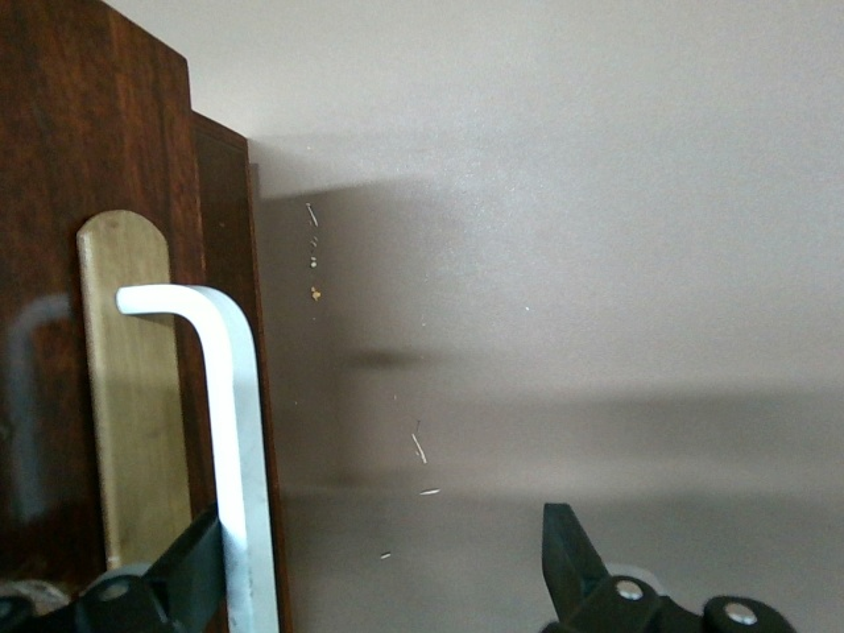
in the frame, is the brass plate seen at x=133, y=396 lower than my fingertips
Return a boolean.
False.
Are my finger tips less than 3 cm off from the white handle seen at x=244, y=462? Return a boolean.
False
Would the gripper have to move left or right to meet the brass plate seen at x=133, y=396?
Left.
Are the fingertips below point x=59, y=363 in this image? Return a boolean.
True.
